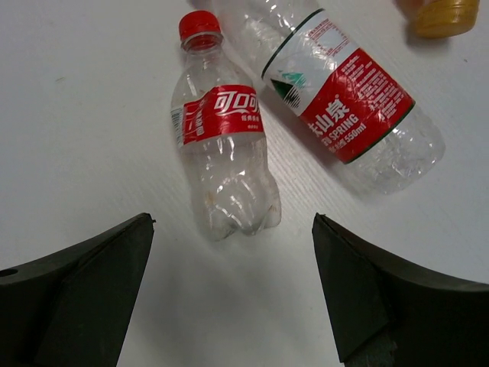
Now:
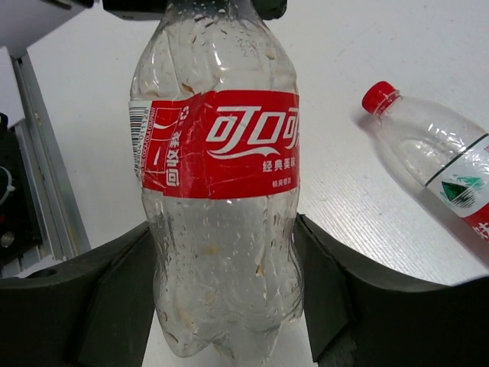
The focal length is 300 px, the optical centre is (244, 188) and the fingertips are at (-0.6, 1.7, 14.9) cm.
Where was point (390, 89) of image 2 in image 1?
out of view
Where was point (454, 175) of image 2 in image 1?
[279, 71]
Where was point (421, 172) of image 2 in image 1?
[258, 61]
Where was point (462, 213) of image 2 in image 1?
[296, 112]
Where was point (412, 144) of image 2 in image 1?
[250, 26]
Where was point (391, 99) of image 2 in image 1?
out of view
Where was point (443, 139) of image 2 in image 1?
[276, 19]
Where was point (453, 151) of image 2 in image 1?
[285, 31]
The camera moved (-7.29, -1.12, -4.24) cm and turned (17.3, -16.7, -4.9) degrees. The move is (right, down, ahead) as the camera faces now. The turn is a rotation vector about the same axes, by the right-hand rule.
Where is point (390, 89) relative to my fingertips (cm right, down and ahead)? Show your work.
Same point in image 1: out of view, so can't triangulate
Depth ≈ 28.5 cm
Right of the camera = (x − centre x) × depth / focal length = (390 − 244) × 28.5 / 300 = 13.9 cm
Down from the camera = (y − centre y) × depth / focal length = (89 − 188) × 28.5 / 300 = -9.4 cm
From the fingertips = (right, down, depth) − fingertips = (13.9, -9.4, 28.5) − (-0.6, 1.7, 14.9) = (14.5, -11.1, 13.6) cm
Between the fingers? no
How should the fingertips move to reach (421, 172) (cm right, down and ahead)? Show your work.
Same point in image 1: (258, 61)
Lens distortion: small
Corrected for the turn = (258, 61) rotated by (-17.3, 16.7, 4.9) degrees = (352, 160)
Shift in x = 352 − 421 = -69 px
Pixels from centre = 352 − 244 = 108 px
Depth = (focal length × move right − pixels from centre × move ahead) / shift = (300 × (-7.29) − 108 × (-4.24)) / (-69) = (-2187 − (-457.92)) / (-69) = -1729.08 / (-69) = 25.1 cm
Right of the camera = (x − centre x) × depth / focal length = (421 − 244) × 25.1 / 300 = 14.8 cm
Down from the camera = (y − centre y) × depth / focal length = (172 − 188) × 25.1 / 300 = -1.3 cm
From the fingertips = (right, down, depth) − fingertips = (14.8, -1.3, 25.1) − (-0.6, 1.7, 14.9) = (15.4, -3.0, 10.2) cm
Between the fingers? no
